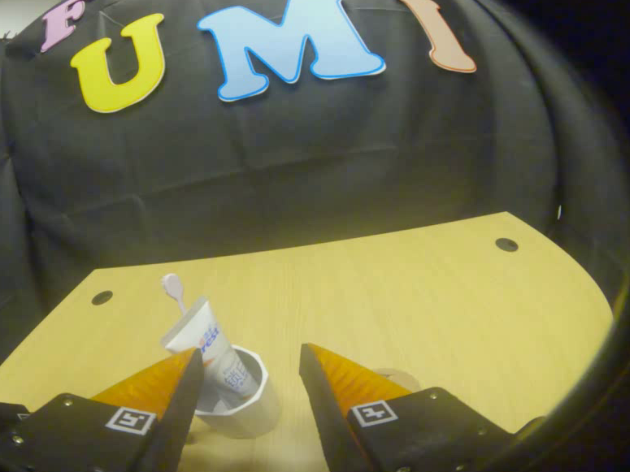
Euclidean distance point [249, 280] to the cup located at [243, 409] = 0.320 m.
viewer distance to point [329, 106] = 0.475 m.
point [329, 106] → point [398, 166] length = 0.188 m.
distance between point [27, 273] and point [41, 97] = 0.679 m.
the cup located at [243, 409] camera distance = 0.132 m.
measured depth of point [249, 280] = 0.440 m.
